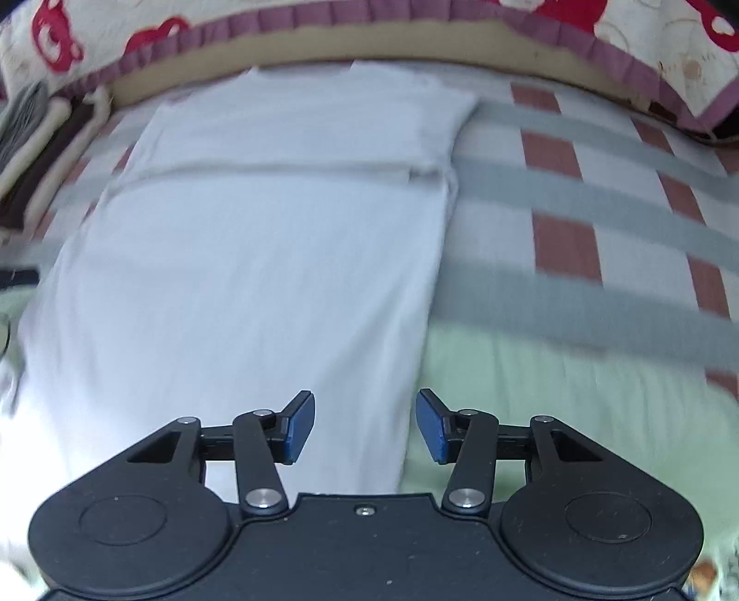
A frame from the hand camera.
Q1. what is distance of the spot at pixel x=268, y=289 to the camera
Answer in centimeters.
A1. 28.4 cm

Q2. the depth at the spot at pixel x=142, y=457? Answer in centimeters.
A2. 6.8 cm

Q3. At what distance from the camera does the spot at pixel x=363, y=34 appear? Answer in centimeters.
A3. 39.5 cm

Q4. Which is nearer to us in this shot, the spot at pixel x=83, y=283 or the spot at pixel x=267, y=301?
A4. the spot at pixel x=267, y=301

Q5. How distant is the spot at pixel x=267, y=301 from the spot at pixel x=363, y=34? Answer in centimeters.
A5. 44.4 cm

Q6. How far away from the viewer does the spot at pixel x=282, y=353 sit? Answer in centimeters.
A6. 25.6 cm

Q7. What depth would a depth sensor at the camera report for the spot at pixel x=230, y=285? Answer in centimeters.
A7. 29.2 cm

Q8. What is the true 3D distance from the spot at pixel x=268, y=289 to the spot at pixel x=282, y=353? Answer in centimeters.
A8. 6.2 cm

